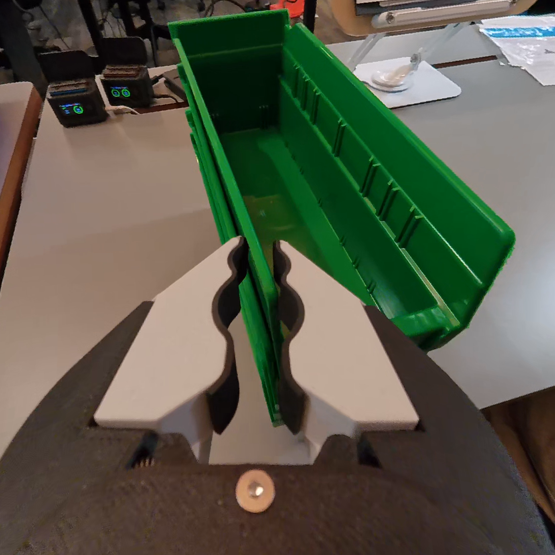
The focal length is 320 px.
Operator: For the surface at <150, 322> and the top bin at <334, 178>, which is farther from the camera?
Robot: My answer is the top bin at <334, 178>.
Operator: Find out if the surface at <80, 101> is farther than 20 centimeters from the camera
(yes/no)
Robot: yes
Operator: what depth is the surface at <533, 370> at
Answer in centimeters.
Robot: The camera is 31.4 centimeters from the surface at <533, 370>.
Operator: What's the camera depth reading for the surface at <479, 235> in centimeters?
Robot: Approximately 15.4 centimeters.
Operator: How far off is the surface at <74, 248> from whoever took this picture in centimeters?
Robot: I'd estimate 37.8 centimeters.
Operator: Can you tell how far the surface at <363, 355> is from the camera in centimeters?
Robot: It's about 8.0 centimeters away.
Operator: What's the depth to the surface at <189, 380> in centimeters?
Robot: Estimated at 7.1 centimeters.
